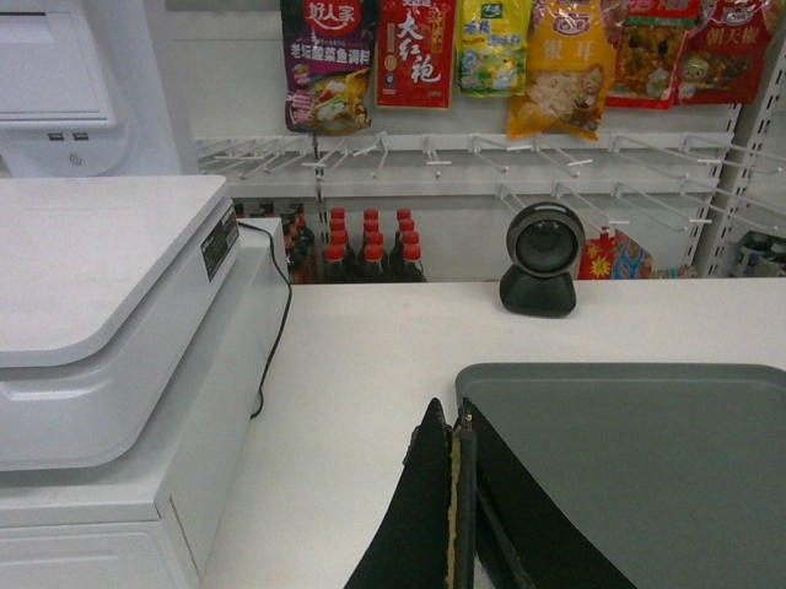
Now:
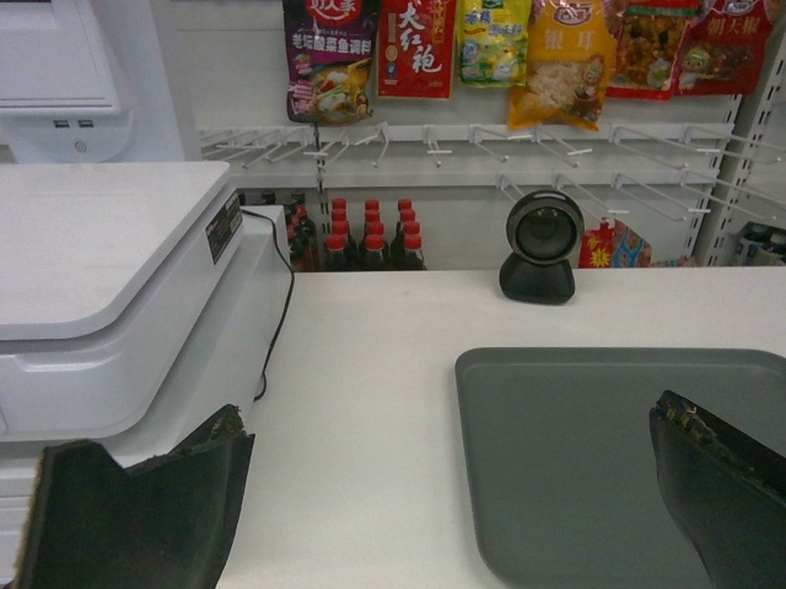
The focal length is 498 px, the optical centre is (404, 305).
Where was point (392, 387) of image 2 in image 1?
[391, 403]
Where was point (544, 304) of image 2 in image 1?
[545, 318]
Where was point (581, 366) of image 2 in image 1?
[583, 381]
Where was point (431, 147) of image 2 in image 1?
[430, 158]
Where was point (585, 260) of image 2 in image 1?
[585, 270]
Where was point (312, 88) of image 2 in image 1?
[311, 98]
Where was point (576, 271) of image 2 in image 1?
[577, 283]
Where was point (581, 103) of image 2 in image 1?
[580, 113]
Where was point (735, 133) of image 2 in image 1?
[734, 142]
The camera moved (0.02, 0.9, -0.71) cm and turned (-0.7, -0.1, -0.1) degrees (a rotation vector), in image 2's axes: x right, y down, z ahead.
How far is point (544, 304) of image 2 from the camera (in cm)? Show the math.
Match in image 1: (545, 318)
Lens distortion: small
Corrected for the turn = (545, 318) rotated by (0.7, 0.1, 0.1) degrees = (546, 312)
Shift in y = 312 − 304 = 8 px, too small to triangulate
Depth by eye ≈ 61.2 cm
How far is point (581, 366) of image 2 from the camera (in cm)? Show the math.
Match in image 1: (583, 381)
Lens distortion: small
Corrected for the turn = (583, 381) rotated by (0.7, 0.1, 0.1) degrees = (584, 375)
Shift in y = 375 − 366 = 9 px, too small to triangulate
Depth by eye ≈ 50.1 cm
